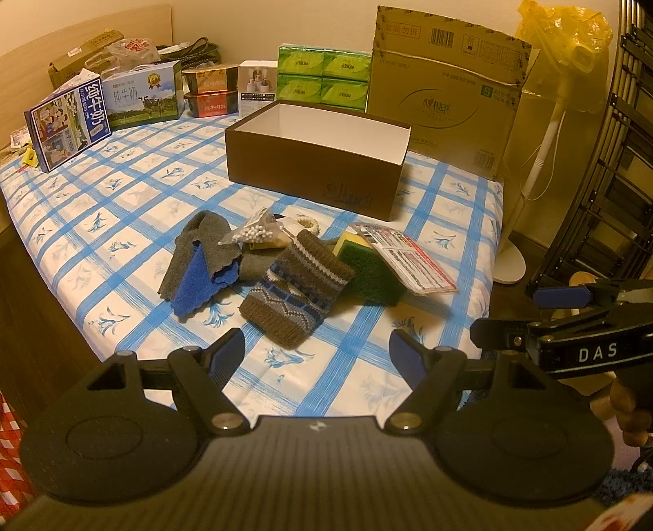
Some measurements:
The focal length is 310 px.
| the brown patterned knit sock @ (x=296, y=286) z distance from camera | 39 cm |
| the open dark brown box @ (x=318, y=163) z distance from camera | 52 cm |
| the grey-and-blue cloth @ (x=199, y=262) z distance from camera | 40 cm |
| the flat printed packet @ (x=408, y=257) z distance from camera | 38 cm |
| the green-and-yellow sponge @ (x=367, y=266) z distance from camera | 37 cm |
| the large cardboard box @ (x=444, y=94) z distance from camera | 64 cm |
